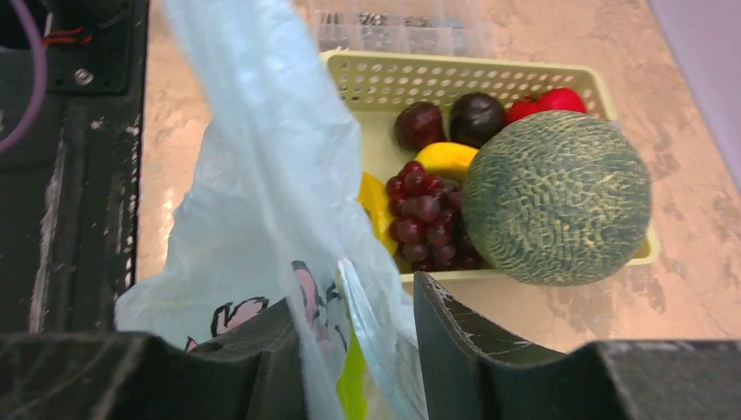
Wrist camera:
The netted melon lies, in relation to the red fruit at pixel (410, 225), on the right side of it in the image.
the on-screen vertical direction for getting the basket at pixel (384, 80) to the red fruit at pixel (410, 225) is down
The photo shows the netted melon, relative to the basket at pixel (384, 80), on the right.
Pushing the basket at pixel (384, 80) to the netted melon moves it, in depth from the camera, closer
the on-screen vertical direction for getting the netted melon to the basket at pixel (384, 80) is up
